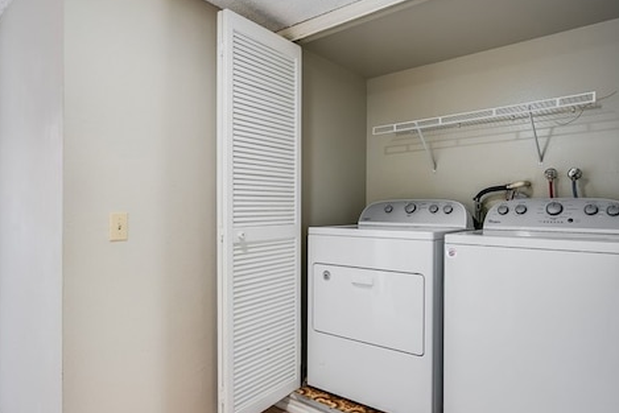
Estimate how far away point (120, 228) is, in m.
1.589
